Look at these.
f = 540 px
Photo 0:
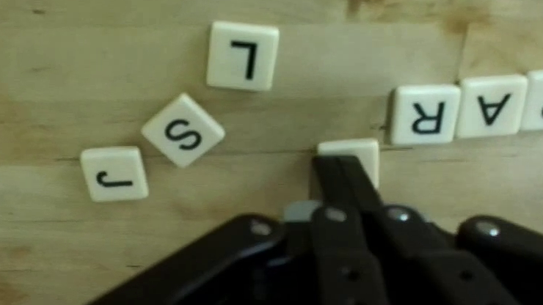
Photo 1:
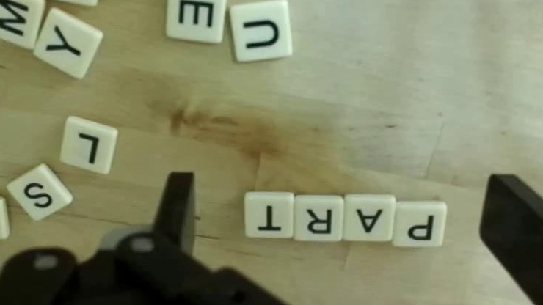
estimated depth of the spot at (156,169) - 0.202 m
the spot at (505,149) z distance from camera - 0.197 m
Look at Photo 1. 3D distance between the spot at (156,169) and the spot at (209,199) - 0.023 m
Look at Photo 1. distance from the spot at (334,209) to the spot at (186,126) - 0.064 m
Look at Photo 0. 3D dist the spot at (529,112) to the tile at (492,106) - 0.012 m
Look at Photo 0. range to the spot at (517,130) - 0.169 m
